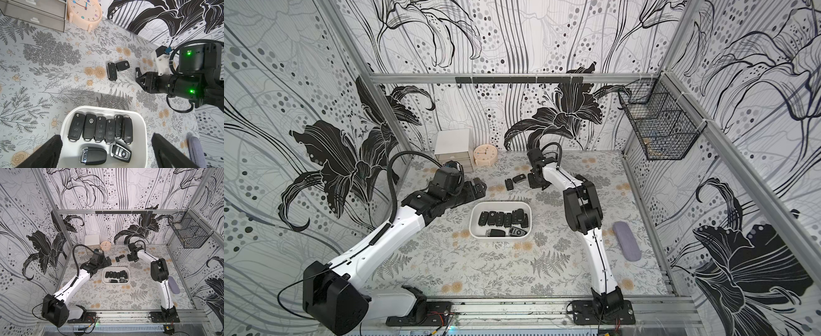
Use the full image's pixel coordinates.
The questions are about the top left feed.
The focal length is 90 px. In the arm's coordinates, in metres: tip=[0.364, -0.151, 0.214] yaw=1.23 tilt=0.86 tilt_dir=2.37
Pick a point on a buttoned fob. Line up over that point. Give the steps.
Buttoned fob: at (112, 70)
Going straight down, the gripper lands at: (75, 123)
Error right in the image: about 0.120 m
Error up in the image: about 0.167 m
Image right, in the arm's axes = (cos(yaw), sin(yaw)) = (cos(1.23), sin(1.23)) = (0.334, 0.942)
Image up, in the arm's axes = (-sin(yaw), cos(yaw)) = (-0.942, 0.334)
Move = error right * image right + error up * image up = 0.120 * (0.334, 0.942) + 0.167 * (-0.942, 0.334) = (-0.117, 0.169) m
Goal = tip + move = (0.364, -0.151) + (-0.117, 0.169) = (0.247, 0.018) m
Length of the move = sqrt((-0.117)^2 + 0.169^2) = 0.206 m
Lined up already (within 0.02 m)? 0.206 >= 0.02, so no
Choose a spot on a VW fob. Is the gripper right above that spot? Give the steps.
VW fob: at (122, 66)
Going straight down, the gripper lands at: (75, 123)
Error right in the image: about 0.166 m
Error up in the image: about 0.195 m
Image right, in the arm's axes = (cos(yaw), sin(yaw)) = (cos(1.23), sin(1.23)) = (0.334, 0.942)
Image up, in the arm's axes = (-sin(yaw), cos(yaw)) = (-0.942, 0.334)
Move = error right * image right + error up * image up = 0.166 * (0.334, 0.942) + 0.195 * (-0.942, 0.334) = (-0.128, 0.222) m
Goal = tip + move = (0.364, -0.151) + (-0.128, 0.222) = (0.236, 0.071) m
Length of the move = sqrt((-0.128)^2 + 0.222^2) = 0.256 m
Lined up (within 0.02 m)? 0.256 >= 0.02, so no
